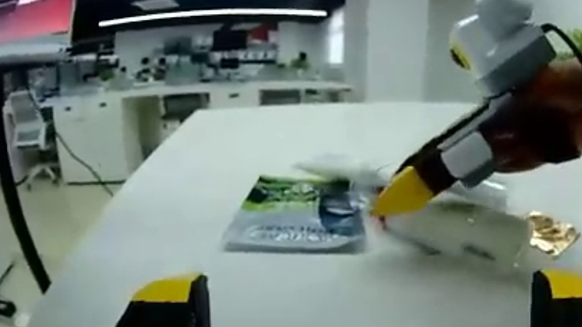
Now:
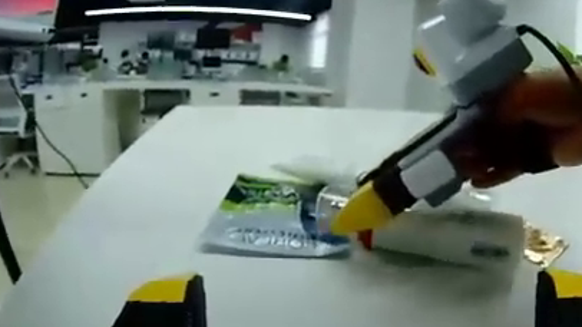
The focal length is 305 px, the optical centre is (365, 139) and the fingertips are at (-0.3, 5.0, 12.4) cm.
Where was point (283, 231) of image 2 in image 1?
[302, 227]
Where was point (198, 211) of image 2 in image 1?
[221, 213]
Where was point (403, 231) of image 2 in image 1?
[418, 224]
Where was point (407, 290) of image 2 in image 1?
[422, 282]
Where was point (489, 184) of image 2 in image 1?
[515, 170]
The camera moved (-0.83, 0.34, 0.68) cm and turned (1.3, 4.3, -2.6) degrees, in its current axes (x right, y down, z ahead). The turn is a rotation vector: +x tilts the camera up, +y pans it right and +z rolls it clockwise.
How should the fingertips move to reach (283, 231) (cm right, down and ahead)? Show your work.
Same point in image 1: (302, 227)
Lens distortion: too large to triangulate
Depth by eye ≈ 23.7 cm
Right of the camera ≈ -6.8 cm
Down from the camera ≈ 7.6 cm
From the fingertips = (right, down, depth) - fingertips = (-6.8, 7.6, 23.7) - (-0.3, 5.0, 12.4) = (-6.5, 2.6, 11.3) cm
Is that point where the fingertips would close? no
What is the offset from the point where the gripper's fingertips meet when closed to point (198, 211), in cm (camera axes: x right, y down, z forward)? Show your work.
Same point in image 1: (221, 213)
Lens distortion: too large to triangulate
Depth by eye ≈ 25.4 cm
Right of the camera ≈ -16.0 cm
Down from the camera ≈ 6.9 cm
From the fingertips = (right, down, depth) - fingertips = (-16.0, 6.9, 25.4) - (-0.3, 5.0, 12.4) = (-15.7, 1.9, 13.0) cm
Is that point where the fingertips would close? no
